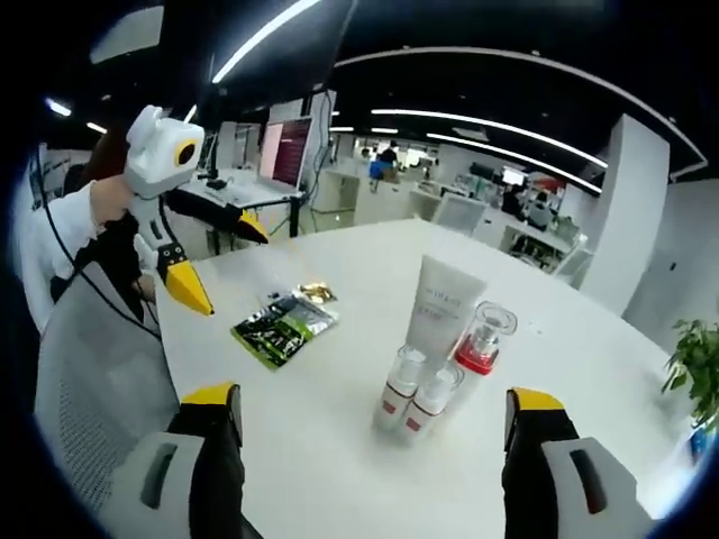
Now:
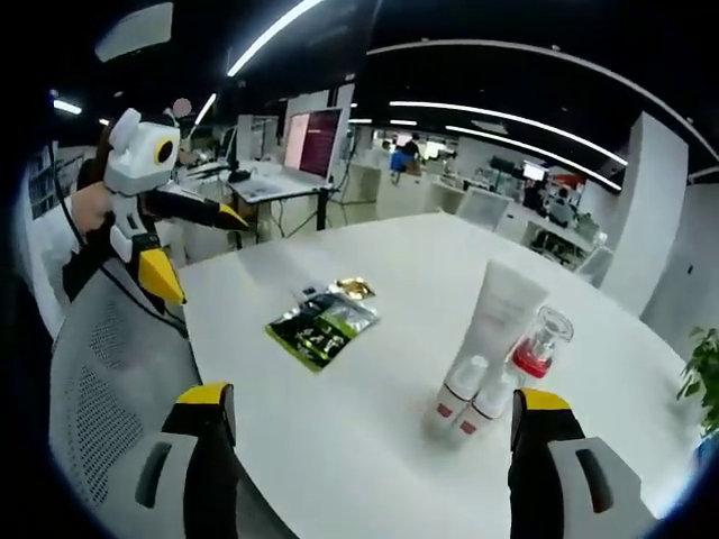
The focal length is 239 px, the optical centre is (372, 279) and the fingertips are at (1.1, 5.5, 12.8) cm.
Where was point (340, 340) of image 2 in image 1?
[298, 341]
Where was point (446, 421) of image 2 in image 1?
[392, 418]
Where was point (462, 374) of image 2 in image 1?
[400, 370]
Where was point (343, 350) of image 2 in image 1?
[300, 351]
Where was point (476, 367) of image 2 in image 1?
[412, 362]
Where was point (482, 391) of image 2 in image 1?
[420, 387]
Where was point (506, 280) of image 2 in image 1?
[442, 274]
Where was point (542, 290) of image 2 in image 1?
[480, 283]
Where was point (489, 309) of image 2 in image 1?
[426, 304]
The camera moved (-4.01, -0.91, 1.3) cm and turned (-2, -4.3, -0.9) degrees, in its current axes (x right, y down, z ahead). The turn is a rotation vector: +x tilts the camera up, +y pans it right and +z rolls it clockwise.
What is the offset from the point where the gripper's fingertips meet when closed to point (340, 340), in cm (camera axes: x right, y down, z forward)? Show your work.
Match in image 1: (298, 341)
Lens distortion: too large to triangulate
Depth by eye ~ 33.7 cm
Right of the camera ~ -4.7 cm
Down from the camera ~ 8.8 cm
From the fingertips = (right, down, depth) - fingertips = (-4.7, 8.8, 33.7) - (1.1, 5.5, 12.8) = (-5.8, 3.3, 20.9) cm
Is that point where the fingertips would close? no
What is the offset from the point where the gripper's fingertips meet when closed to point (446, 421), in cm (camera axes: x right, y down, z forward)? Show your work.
Match in image 1: (392, 418)
Lens distortion: too large to triangulate
Depth by eye ~ 20.1 cm
Right of the camera ~ 7.4 cm
Down from the camera ~ 14.3 cm
From the fingertips = (right, down, depth) - fingertips = (7.4, 14.3, 20.1) - (1.1, 5.5, 12.8) = (6.3, 8.8, 7.3) cm
Is that point where the fingertips would close? no
